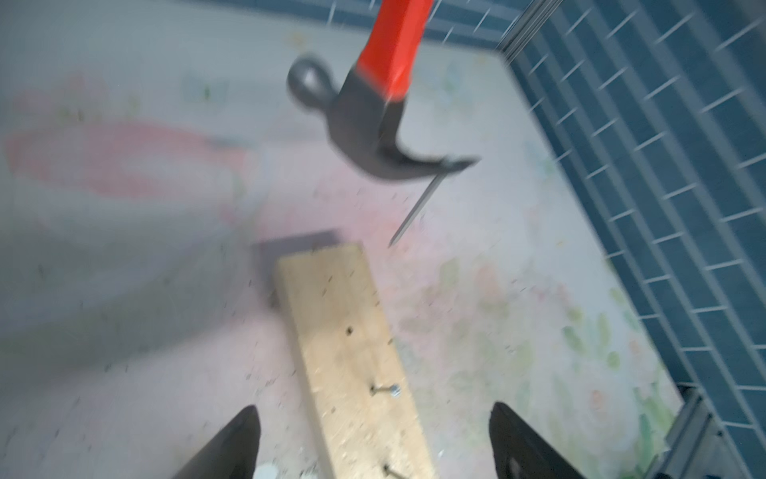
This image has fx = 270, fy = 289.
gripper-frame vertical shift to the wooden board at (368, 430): 4 inches down.
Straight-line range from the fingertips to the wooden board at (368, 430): 5 inches.
